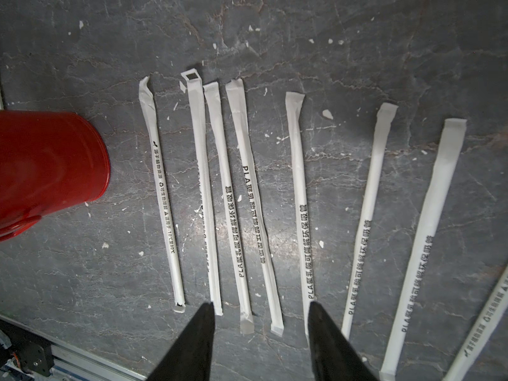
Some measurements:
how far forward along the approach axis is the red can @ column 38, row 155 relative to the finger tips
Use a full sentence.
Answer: The approach-axis offset between the TCP and the red can @ column 38, row 155 is 4.0 in.
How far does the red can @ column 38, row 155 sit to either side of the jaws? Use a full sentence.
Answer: Centering the tool tip on the red can @ column 38, row 155 calls for a sideways translation of 7.2 in to the left.
